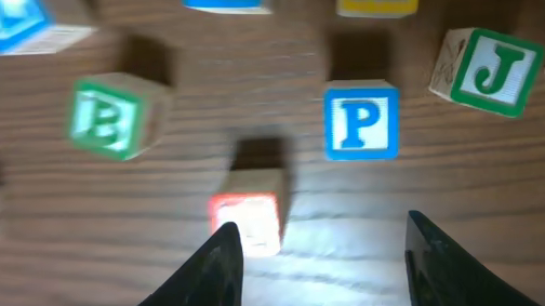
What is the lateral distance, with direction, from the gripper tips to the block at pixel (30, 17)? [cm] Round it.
12 centimeters to the left
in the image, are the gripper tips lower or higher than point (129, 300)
higher
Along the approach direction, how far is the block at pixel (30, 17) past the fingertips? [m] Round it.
~0.07 meters
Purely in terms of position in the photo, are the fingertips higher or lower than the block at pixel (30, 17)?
lower
